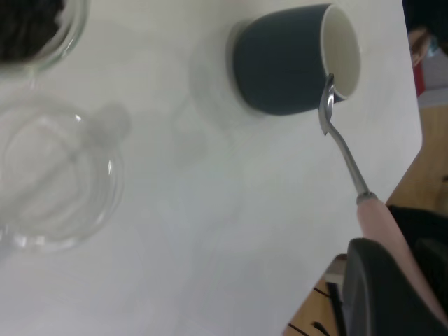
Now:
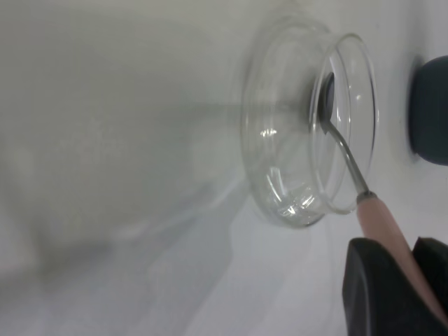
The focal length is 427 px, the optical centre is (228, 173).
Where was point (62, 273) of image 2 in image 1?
out of view
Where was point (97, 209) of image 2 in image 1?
out of view
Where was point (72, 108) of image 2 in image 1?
out of view
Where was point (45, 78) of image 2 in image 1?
out of view
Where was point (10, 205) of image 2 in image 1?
out of view
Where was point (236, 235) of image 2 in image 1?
[7, 283]
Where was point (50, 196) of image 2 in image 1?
out of view
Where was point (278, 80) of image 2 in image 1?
[12, 157]
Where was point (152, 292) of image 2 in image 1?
out of view
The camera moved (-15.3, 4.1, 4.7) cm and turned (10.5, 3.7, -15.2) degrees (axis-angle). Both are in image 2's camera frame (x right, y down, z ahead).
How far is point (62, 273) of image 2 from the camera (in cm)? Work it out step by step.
In image 1: out of view, so can't triangulate
Depth by eye ≈ 10.6 cm
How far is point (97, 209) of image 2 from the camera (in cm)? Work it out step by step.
In image 1: out of view, so can't triangulate
Depth by eye ≈ 11.3 cm
